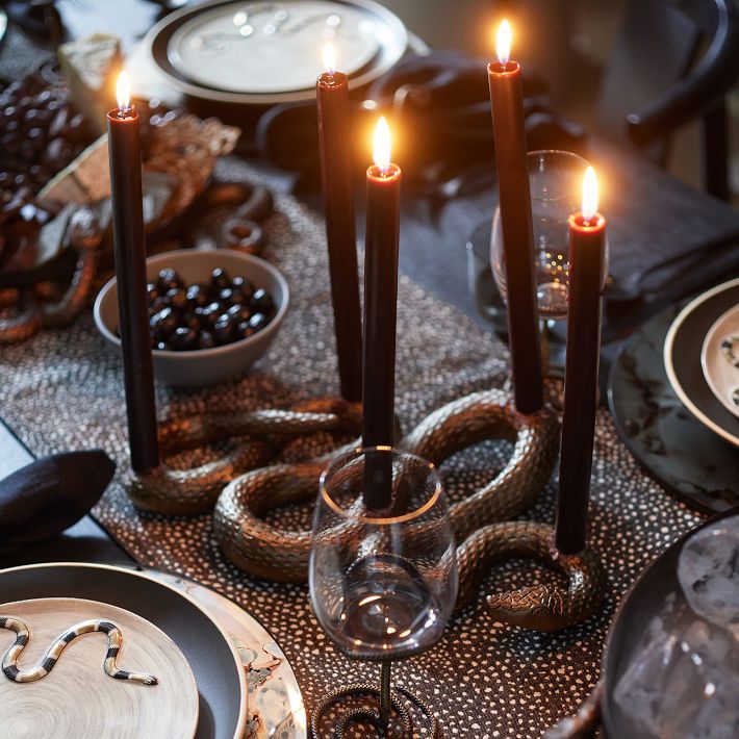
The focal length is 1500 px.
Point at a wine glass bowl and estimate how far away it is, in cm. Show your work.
Location: (382, 555)
Endpoints: (378, 447), (384, 659)
Size in the image = √((384 − 378)² + (659 − 447)²) = 212 px
Physical size ≈ 12.9 cm
Distance = focal length × physical size ÷ size in the image = 1500 × 12.9 ÷ 212 = 91.3 cm
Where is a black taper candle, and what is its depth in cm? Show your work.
Location: (132, 285)
Endpoints: (120, 104), (145, 469)
Size in the image = √((145 − 120)² + (469 − 104)²) = 366 px
Physical size ≈ 25.7 cm
Distance = focal length × physical size ÷ size in the image = 1500 × 25.7 ÷ 366 = 105.3 cm
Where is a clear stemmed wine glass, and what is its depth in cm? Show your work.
Location: (546, 236)
Endpoints: (546, 374), (553, 149)
Size in the image = √((553 − 546)² + (374 − 149)²) = 225 px
Physical size ≈ 16.8 cm
Distance = focal length × physical size ÷ size in the image = 1500 × 16.8 ÷ 225 = 112.0 cm
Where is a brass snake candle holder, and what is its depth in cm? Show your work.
Location: (433, 443)
Endpoints: (137, 477), (600, 564)
Size in the image = √((600 − 137)² + (564 − 477)²) = 471 px
Physical size ≈ 34.4 cm
Distance = focal length × physical size ÷ size in the image = 1500 × 34.4 ÷ 471 = 109.6 cm
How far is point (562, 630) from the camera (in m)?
1.018
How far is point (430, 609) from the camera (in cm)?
91.1
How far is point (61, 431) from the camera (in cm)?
122.7
